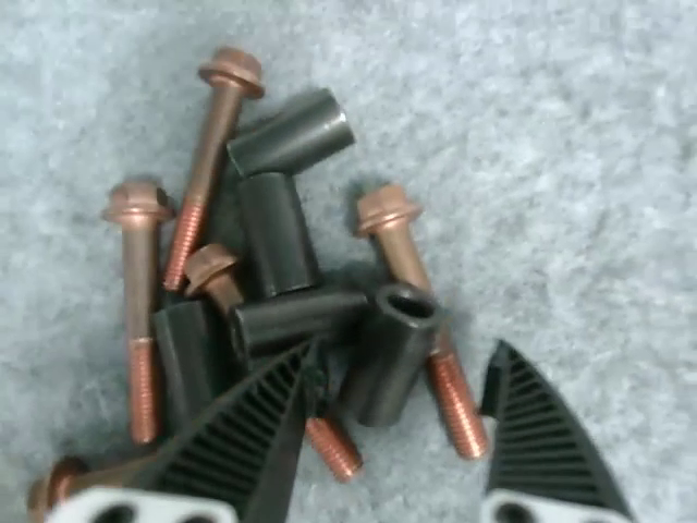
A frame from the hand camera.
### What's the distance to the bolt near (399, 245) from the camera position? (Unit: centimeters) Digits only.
13.5

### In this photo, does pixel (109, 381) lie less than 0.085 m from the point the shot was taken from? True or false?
False.

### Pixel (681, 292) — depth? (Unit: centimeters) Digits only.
13.1

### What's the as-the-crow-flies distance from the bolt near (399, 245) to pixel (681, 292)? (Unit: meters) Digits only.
0.076

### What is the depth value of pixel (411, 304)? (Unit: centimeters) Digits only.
12.8

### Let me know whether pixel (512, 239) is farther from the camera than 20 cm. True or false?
False.

